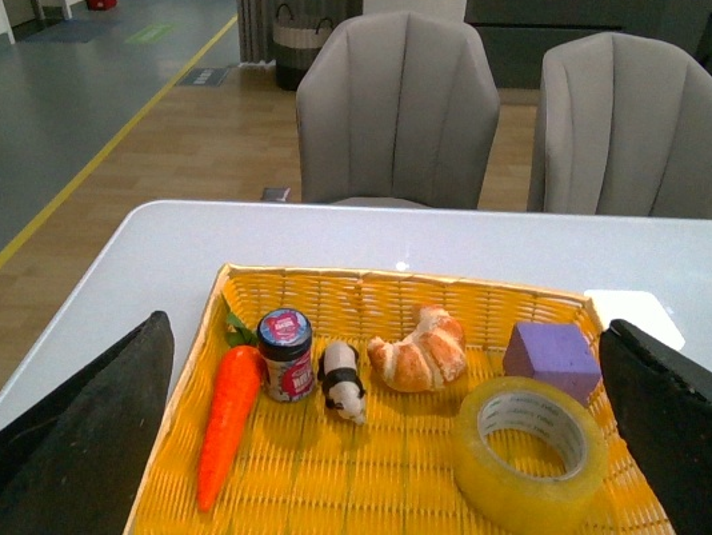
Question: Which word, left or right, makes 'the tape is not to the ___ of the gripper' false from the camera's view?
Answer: Right

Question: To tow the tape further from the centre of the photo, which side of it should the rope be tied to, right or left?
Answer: Right

